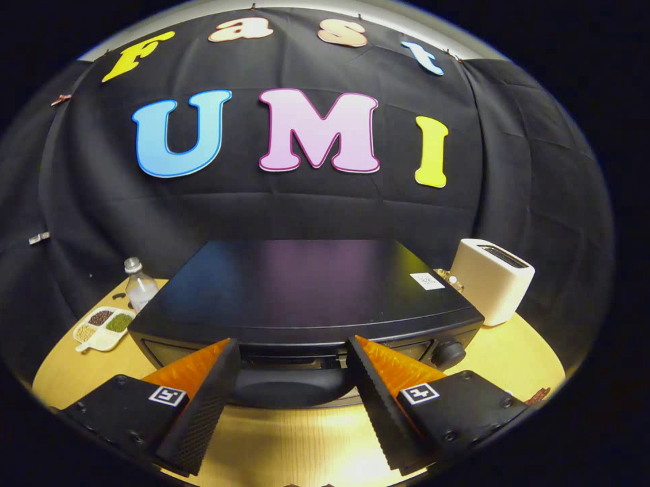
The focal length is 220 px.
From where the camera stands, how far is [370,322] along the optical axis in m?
0.16

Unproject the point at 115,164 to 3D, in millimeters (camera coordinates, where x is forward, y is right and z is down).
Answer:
(408, -631, -304)

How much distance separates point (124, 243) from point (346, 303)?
728 mm

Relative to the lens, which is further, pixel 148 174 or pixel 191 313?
pixel 148 174

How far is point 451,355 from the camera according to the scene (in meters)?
0.15

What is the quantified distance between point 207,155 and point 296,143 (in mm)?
253

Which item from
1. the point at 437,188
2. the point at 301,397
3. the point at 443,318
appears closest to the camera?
the point at 301,397

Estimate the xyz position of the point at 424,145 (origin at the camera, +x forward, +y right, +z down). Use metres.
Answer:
(0.649, 0.362, -0.392)

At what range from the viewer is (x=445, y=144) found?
66.6 cm

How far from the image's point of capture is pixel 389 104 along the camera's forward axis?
1.880 ft

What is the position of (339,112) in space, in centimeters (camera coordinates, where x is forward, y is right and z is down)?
(55.3, 6.0, -44.7)

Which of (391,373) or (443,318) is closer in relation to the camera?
(391,373)

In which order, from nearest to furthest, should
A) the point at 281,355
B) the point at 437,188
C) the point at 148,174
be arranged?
the point at 281,355 < the point at 148,174 < the point at 437,188

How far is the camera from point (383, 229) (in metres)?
0.71

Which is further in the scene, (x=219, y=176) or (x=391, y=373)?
(x=219, y=176)

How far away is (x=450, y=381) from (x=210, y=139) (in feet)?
2.29

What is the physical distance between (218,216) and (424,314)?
58.4 centimetres

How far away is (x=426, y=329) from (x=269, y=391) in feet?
0.41

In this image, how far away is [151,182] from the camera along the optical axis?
0.48 metres

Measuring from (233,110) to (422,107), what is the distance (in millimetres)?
637

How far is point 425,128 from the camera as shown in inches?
24.74

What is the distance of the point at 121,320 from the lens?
0.901 ft

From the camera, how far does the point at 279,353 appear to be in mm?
130
